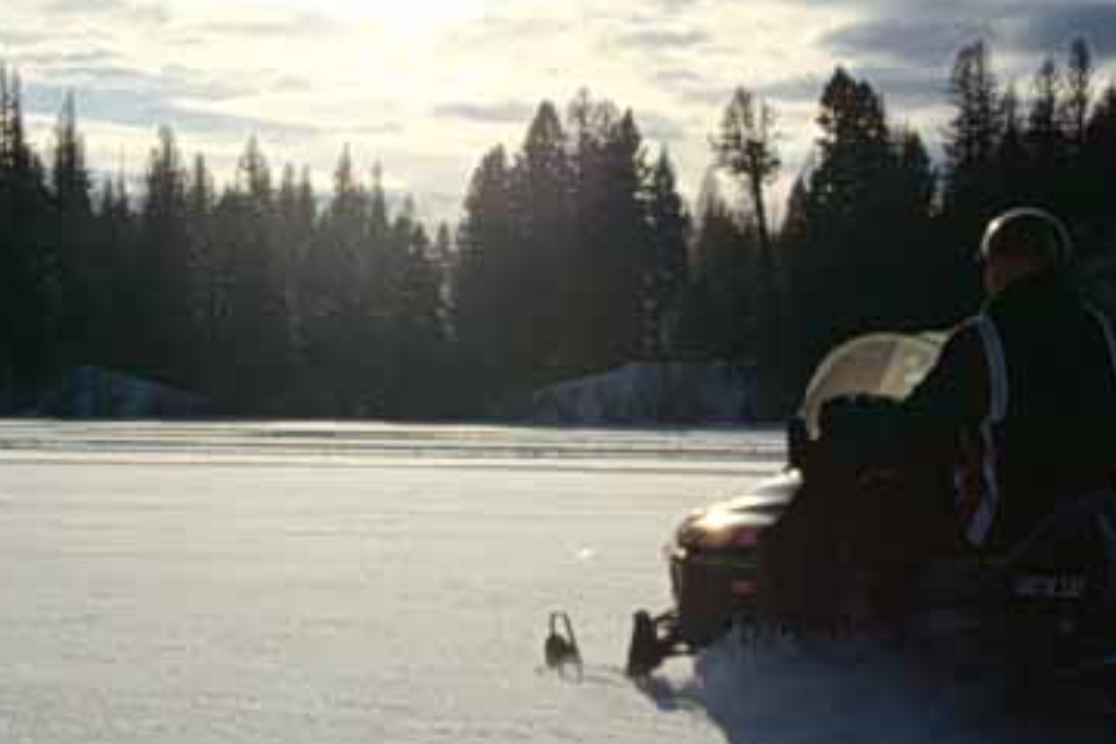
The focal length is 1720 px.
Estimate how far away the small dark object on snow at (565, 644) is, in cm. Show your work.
Edges: (551, 611), (565, 670)
Actual size: about 25.0 cm
Size in pixels = sqrt((565 - 551)^2 + (670 - 611)^2) = 61 px
Distance = focal length * actual size / size in pixels = 1720 * 25.0 / 61 = 704.9 cm
